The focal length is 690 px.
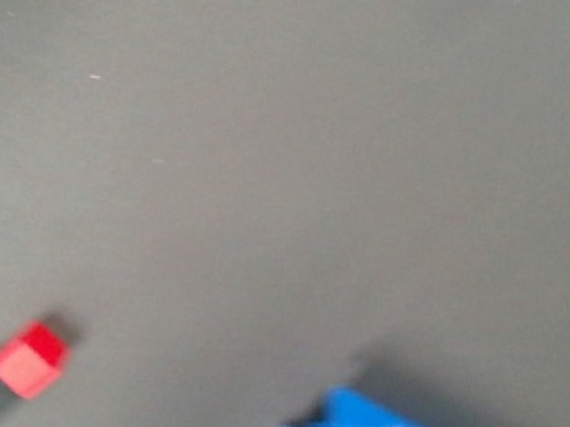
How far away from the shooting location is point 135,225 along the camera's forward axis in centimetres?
50.2

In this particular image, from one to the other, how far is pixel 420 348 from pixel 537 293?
0.345ft

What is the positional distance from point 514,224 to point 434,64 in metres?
0.142

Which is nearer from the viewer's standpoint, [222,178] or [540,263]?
[222,178]

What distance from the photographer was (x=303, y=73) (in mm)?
482

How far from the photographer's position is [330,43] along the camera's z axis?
1.567 ft

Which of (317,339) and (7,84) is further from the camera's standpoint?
(317,339)

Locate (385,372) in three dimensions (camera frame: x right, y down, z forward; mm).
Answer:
(83, 133, 564)

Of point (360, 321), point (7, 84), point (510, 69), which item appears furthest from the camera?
point (360, 321)

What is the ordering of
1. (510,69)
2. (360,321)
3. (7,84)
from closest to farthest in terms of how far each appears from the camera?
(7,84) < (510,69) < (360,321)

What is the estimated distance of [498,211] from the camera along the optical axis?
531 millimetres

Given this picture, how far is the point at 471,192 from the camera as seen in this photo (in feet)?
1.716

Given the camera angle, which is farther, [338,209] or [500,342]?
[500,342]

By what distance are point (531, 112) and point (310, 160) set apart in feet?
0.549

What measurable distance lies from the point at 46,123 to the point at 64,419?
24.0 cm

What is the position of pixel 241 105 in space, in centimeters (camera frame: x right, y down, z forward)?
(-3.0, -7.5, 48.4)

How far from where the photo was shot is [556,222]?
0.539 metres

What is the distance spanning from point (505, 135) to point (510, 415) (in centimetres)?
25.1

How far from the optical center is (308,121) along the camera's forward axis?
493 millimetres

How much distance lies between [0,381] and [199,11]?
31.7 cm

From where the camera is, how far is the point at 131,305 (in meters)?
0.521

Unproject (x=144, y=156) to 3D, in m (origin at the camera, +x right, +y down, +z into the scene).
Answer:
(-0.099, -0.040, 0.487)

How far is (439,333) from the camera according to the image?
0.558m
